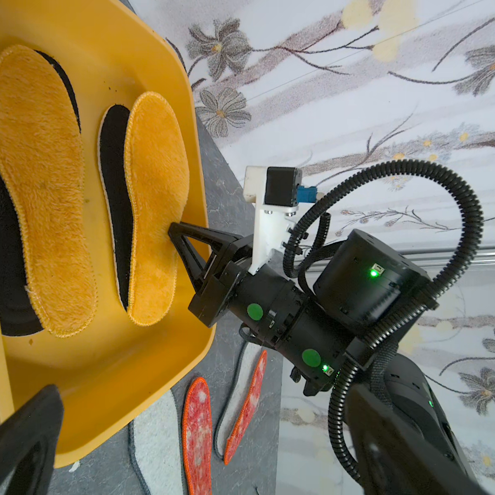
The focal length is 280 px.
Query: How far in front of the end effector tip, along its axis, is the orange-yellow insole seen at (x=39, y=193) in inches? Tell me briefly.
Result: 6.0 in from the fingertips.
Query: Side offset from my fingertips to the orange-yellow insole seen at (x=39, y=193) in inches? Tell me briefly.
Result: 5.2 in to the left or so.
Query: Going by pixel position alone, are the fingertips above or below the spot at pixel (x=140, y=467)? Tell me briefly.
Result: In the image, the fingertips are above the spot at pixel (x=140, y=467).
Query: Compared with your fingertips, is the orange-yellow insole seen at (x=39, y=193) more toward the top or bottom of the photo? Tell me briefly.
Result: The orange-yellow insole seen at (x=39, y=193) is nearer the top of the photo than the fingertips.
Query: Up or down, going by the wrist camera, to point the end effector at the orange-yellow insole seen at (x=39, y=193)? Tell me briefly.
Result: Direction: up.
